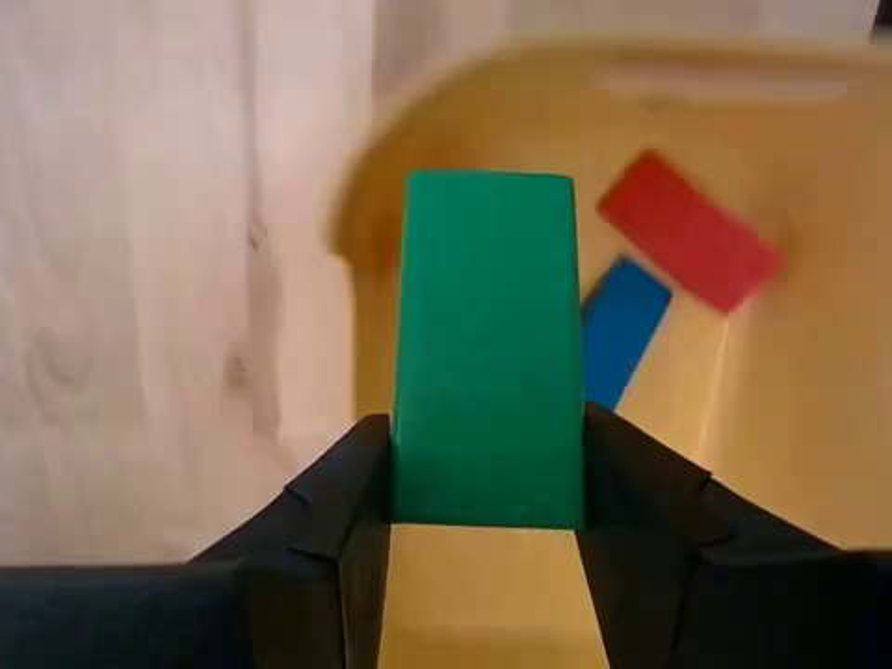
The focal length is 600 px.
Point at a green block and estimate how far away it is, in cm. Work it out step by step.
Pixel: (489, 383)
Opposite edges: (487, 171), (487, 524)
Apparent size = 524 - 171 = 353 px
Real size ≈ 5.7 cm
Distance = focal length · real size / apparent size = 600 · 5.7 / 353 = 9.7 cm
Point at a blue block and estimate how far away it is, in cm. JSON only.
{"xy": [627, 303], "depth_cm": 24.7}
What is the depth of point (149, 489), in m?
0.277
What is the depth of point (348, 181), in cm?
23.4
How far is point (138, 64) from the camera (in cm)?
21.6
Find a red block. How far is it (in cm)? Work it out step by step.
Pixel: (695, 242)
Opposite edges: (621, 180), (753, 289)
Apparent size = √((753 - 621)² + (289 - 180)²) = 171 px
Real size ≈ 6.9 cm
Distance = focal length · real size / apparent size = 600 · 6.9 / 171 = 24.2 cm
